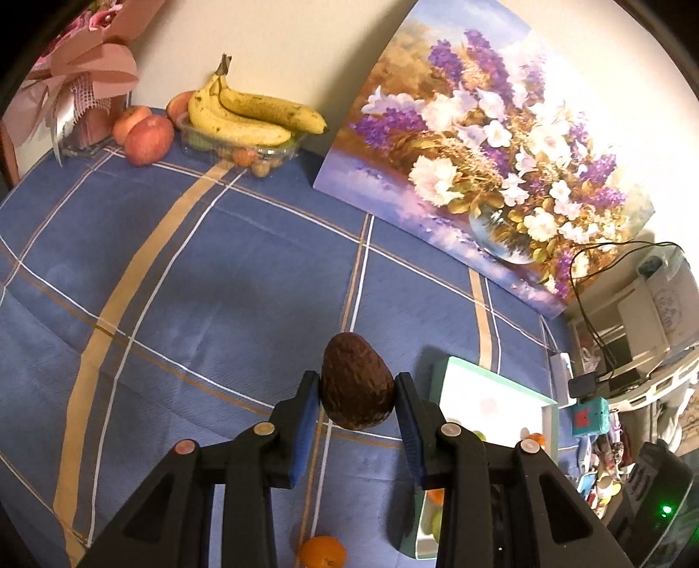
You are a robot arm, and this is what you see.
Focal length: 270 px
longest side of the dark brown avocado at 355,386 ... 1.7 inches
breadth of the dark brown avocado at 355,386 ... 1.2 inches
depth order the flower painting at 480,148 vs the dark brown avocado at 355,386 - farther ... the flower painting
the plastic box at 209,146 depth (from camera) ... 11.3 inches
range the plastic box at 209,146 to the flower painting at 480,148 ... 14.7 inches
